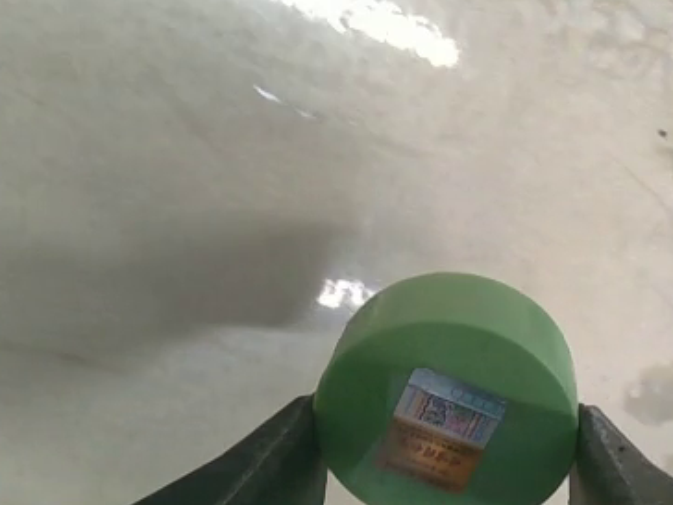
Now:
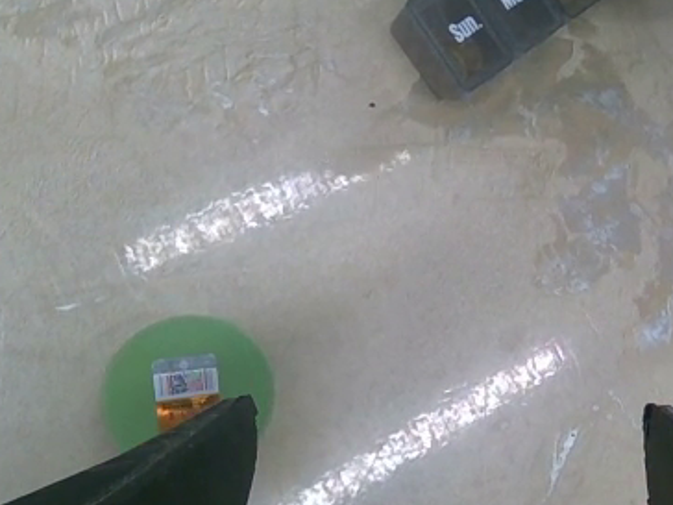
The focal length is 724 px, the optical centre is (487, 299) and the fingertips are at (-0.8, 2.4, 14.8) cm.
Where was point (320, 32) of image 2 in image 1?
out of view
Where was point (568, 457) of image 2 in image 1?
out of view
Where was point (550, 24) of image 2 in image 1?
out of view
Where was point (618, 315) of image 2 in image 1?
[653, 459]
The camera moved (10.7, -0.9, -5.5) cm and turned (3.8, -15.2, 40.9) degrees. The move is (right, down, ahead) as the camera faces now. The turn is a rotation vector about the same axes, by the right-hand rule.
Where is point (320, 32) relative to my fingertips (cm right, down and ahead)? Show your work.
Same point in image 1: out of view, so can't triangulate
Depth by eye ≈ 25.9 cm
Right of the camera = (x - centre x) · depth / focal length = (320 - 487) · 25.9 / 724 = -6.0 cm
Down from the camera = (y - centre y) · depth / focal length = (32 - 299) · 25.9 / 724 = -9.6 cm
From the fingertips = (right, down, depth) - fingertips = (-6.0, -9.6, 25.9) - (-0.8, 2.4, 14.8) = (-5.2, -12.0, 11.1) cm
Between the fingers? no
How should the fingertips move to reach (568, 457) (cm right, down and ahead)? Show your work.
Same point in image 1: out of view, so can't triangulate
Depth by eye ≈ 29.3 cm
Right of the camera = (x - centre x) · depth / focal length = (568 - 487) · 29.3 / 724 = 3.3 cm
Down from the camera = (y - centre y) · depth / focal length = (457 - 299) · 29.3 / 724 = 6.4 cm
From the fingertips = (right, down, depth) - fingertips = (3.3, 6.4, 29.3) - (-0.8, 2.4, 14.8) = (4.1, 4.0, 14.5) cm
Between the fingers? no
